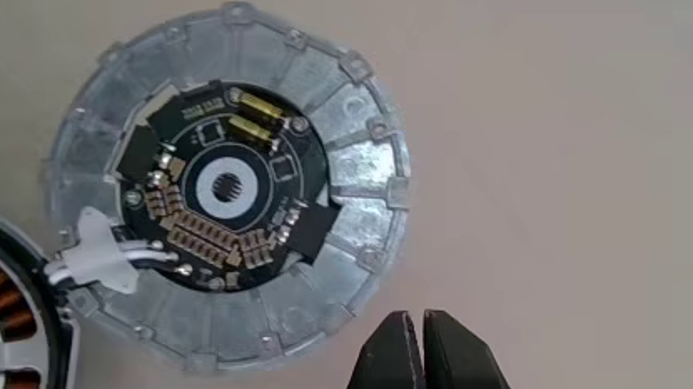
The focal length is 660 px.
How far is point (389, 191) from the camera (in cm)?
14.6
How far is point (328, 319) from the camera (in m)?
0.142
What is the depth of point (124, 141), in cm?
15.5
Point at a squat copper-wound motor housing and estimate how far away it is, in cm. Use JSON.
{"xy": [227, 162], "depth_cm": 15.2}
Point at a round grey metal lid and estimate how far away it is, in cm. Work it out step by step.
Position in the image: (221, 328)
Edge pixels: (71, 110), (389, 269)
Size in the image = √((389 - 71)² + (269 - 110)²) = 356 px
Real size ≈ 8.4 cm
Depth = focal length · real size / size in the image = 660 · 8.4 / 356 = 15.6 cm
